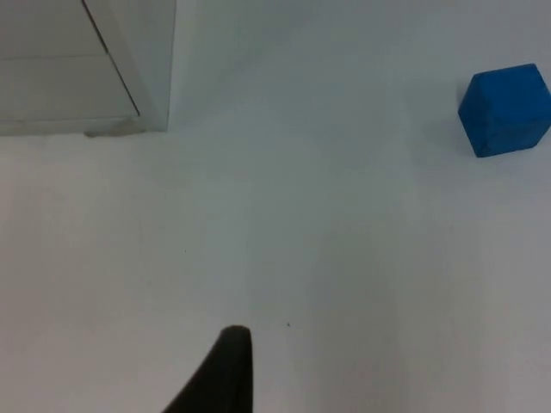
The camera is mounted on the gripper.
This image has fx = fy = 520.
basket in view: no
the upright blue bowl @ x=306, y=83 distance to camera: no upright blue bowl in this image
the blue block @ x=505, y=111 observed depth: 39.5 cm
